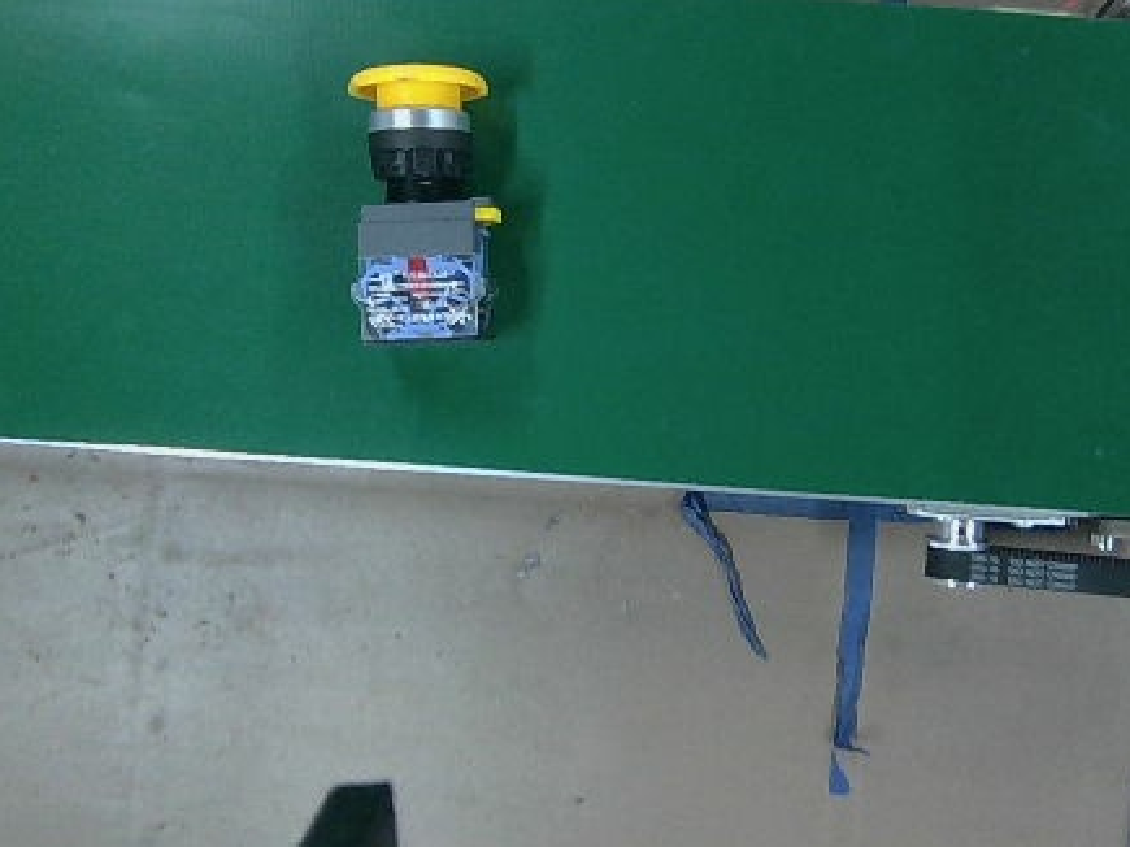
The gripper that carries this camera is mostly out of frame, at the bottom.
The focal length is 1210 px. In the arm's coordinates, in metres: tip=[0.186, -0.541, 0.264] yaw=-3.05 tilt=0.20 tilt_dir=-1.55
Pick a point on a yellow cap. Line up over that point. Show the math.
Yellow cap: at (393, 84)
Spot straight below the gripper: (696, 603)
Error right in the image ≈ -0.084 m
Error up in the image ≈ 0.156 m
Image right, in the arm's axes = (cos(yaw), sin(yaw)) = (cos(-3.05), sin(-3.05)) = (-0.996, -0.091)
Image up, in the arm's axes = (-sin(yaw), cos(yaw)) = (0.091, -0.996)
Move = error right * image right + error up * image up = -0.084 * (-0.996, -0.091) + 0.156 * (0.091, -0.996) = (0.098, -0.148) m
Target = tip + move = (0.186, -0.541) + (0.098, -0.148) = (0.284, -0.689) m
Length of the move = sqrt(0.098^2 + (-0.148)^2) = 0.178 m
Already lined up (within 0.02 m)? 0.178 >= 0.02, so no
